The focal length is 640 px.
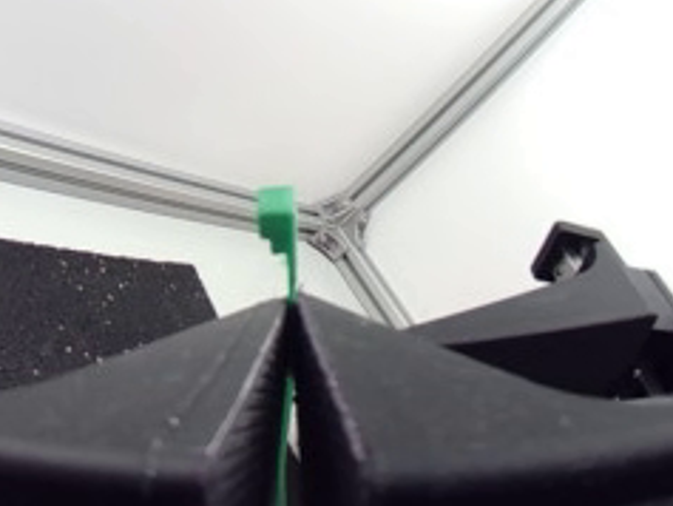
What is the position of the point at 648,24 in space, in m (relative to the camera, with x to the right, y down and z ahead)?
(0.448, -0.301, 0.790)

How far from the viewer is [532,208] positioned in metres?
0.869

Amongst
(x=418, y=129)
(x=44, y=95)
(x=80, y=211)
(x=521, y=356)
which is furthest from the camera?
(x=418, y=129)

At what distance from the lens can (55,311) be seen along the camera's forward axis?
0.468 metres

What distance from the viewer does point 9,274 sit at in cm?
45.1

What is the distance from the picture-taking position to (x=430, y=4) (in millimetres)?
733

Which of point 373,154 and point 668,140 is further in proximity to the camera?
point 373,154

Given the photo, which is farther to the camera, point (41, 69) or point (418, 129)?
point (418, 129)

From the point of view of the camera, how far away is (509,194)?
0.888 m

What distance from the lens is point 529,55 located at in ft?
2.887

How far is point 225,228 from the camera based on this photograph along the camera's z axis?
31.36 inches

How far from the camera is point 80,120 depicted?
1.919 ft

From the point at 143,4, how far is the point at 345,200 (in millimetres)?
518

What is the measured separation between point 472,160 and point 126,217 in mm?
507

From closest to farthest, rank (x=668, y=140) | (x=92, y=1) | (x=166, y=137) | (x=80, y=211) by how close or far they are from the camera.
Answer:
1. (x=92, y=1)
2. (x=80, y=211)
3. (x=166, y=137)
4. (x=668, y=140)

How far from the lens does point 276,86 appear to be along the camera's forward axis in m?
0.707

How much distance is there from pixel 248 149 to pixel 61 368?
0.410 meters

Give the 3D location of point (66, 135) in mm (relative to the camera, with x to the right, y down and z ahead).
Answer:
(-265, -110, 585)

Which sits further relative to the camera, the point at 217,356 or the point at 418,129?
the point at 418,129

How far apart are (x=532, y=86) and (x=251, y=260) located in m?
0.467

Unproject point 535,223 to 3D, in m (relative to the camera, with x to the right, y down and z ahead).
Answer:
(0.276, -0.035, 0.866)

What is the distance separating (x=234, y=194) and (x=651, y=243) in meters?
0.548

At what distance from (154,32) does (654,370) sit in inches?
20.66
